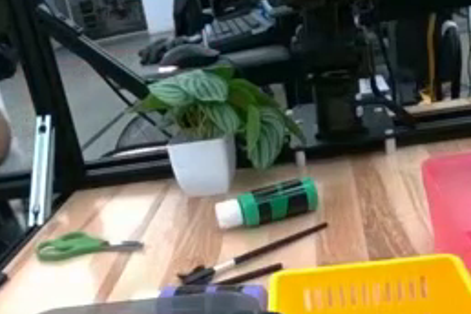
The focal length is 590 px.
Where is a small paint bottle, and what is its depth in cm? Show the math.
Position in the image: (280, 201)
Opposite edges: (218, 216), (317, 192)
Apparent span = √((317 - 218)² + (216 - 192)²) = 102 px
Real span ≈ 10.1 cm
Distance from the camera = focal length × real span / apparent span = 590 × 10.1 / 102 = 58.4 cm
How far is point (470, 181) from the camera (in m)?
0.48
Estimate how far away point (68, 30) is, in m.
0.73
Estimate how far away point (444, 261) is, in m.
0.35
